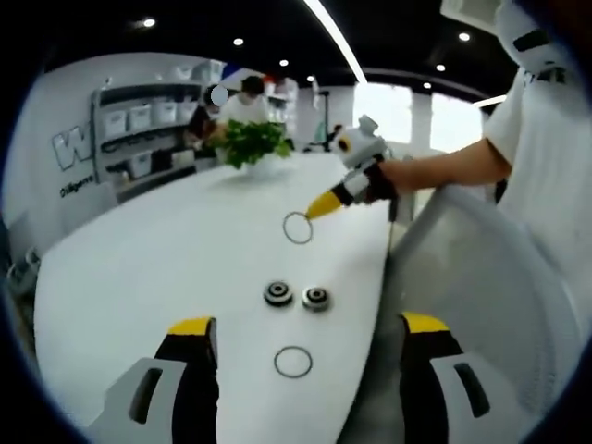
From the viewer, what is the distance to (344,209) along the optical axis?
588 mm

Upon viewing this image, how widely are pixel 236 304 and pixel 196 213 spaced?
1.398 ft

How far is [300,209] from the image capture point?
58.7cm

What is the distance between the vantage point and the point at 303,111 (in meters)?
4.630

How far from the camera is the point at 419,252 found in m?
0.297

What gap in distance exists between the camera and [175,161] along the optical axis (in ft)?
6.463

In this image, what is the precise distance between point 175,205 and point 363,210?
67.9 cm

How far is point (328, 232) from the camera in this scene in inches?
18.22

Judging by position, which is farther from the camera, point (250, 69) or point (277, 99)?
point (277, 99)

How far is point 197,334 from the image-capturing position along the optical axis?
8.1 cm

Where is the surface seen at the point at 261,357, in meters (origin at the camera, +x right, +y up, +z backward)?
(-0.049, -0.155, -0.194)

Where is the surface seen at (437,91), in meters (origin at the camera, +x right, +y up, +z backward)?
(3.419, 3.451, -3.176)

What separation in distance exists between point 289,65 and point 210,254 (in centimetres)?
509.1

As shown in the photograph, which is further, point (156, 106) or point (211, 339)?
point (156, 106)

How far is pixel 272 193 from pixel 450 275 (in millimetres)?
634

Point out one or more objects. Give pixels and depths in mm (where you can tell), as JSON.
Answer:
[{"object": "loose ring", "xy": [293, 362]}, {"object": "wheels", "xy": [278, 292], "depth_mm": 268}]

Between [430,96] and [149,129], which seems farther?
[430,96]

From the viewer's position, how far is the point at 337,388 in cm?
15.9
